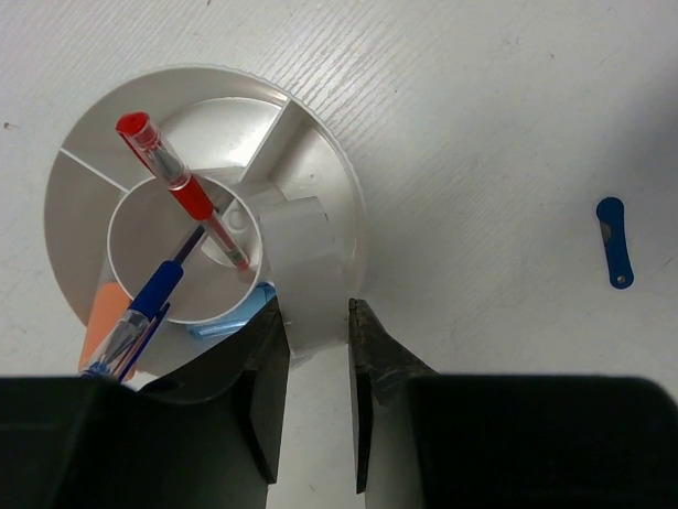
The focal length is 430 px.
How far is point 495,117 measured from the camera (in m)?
0.274

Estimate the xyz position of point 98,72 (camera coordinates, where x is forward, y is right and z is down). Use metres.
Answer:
(0.269, -0.151, -0.115)

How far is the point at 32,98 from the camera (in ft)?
0.895

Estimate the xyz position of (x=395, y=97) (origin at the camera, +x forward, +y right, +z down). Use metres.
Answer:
(0.272, 0.035, -0.098)

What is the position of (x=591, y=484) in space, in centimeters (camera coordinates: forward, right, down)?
(2.9, 1.7, 1.6)

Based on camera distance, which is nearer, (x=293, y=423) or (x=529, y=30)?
(x=529, y=30)

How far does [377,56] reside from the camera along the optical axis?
267 mm

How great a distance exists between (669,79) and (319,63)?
21.8cm

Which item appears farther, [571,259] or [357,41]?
[571,259]

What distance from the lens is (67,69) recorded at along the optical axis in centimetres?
26.9

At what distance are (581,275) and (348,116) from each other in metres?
0.190

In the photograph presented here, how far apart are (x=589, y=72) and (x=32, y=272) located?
0.390 meters

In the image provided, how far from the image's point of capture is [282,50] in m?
0.266

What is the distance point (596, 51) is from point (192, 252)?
0.266 metres

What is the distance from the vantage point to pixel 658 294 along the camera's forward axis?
0.296 metres

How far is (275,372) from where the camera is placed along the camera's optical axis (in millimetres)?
111

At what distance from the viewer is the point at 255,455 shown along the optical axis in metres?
0.086

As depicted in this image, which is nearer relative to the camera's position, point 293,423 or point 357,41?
point 357,41

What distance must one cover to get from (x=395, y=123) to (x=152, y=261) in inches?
6.69

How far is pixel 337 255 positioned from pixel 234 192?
0.203 ft

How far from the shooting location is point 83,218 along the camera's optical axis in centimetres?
21.0
